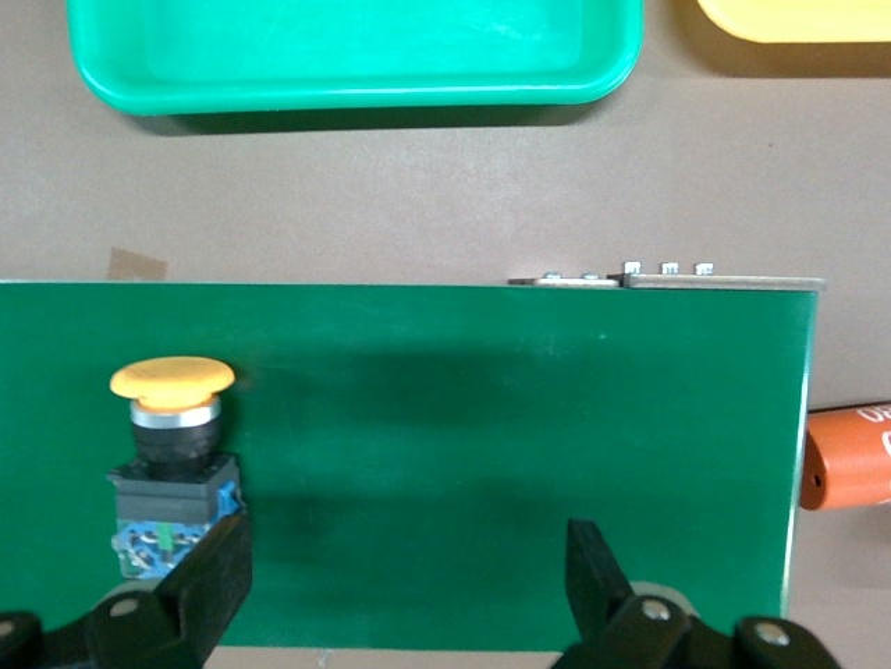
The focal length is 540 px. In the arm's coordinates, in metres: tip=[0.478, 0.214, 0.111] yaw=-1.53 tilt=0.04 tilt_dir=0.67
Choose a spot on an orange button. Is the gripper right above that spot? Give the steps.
Orange button: at (170, 446)
Where the gripper would land: (422, 480)
Offset right in the picture ≈ -0.086 m
Offset up in the picture ≈ 0.021 m
Picture right, in the arm's axes = (cos(yaw), sin(yaw)) = (cos(-1.53), sin(-1.53)) = (0.041, -0.999)
Picture up, in the arm's axes = (-sin(yaw), cos(yaw)) = (0.999, 0.041)
Move = offset right * picture right + offset up * picture up = -0.086 * (0.041, -0.999) + 0.021 * (0.999, 0.041) = (0.017, 0.087) m
Target = tip + move = (0.478, 0.214) + (0.017, 0.087) = (0.495, 0.301) m
Distance to move = sqrt(0.017^2 + 0.087^2) = 0.089 m
Lined up (within 0.02 m)? 0.089 >= 0.02, so no
